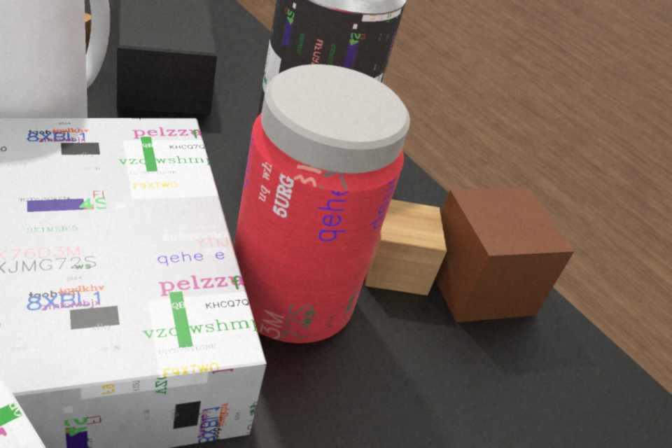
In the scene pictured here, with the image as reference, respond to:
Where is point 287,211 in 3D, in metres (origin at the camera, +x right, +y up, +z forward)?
(-0.019, 0.005, 0.273)

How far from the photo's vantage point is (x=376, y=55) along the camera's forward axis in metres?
0.360

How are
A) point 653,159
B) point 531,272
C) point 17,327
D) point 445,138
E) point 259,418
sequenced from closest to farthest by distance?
point 17,327
point 259,418
point 531,272
point 445,138
point 653,159

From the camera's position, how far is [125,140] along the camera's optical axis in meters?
0.336

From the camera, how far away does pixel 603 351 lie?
14.51 inches

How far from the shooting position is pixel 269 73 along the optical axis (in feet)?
1.245

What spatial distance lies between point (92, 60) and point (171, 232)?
16.1cm

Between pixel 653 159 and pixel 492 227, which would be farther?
pixel 653 159

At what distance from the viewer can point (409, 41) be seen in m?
2.247

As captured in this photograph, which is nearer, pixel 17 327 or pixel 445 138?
pixel 17 327

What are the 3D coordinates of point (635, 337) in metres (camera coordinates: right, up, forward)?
(0.617, -0.232, 1.433)

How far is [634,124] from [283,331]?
2.084 m

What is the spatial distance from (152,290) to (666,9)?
327.9 centimetres

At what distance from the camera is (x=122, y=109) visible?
1.432 ft

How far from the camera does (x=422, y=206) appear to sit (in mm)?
372

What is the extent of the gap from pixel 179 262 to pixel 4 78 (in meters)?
0.126

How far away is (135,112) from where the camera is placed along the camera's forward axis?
43.9cm
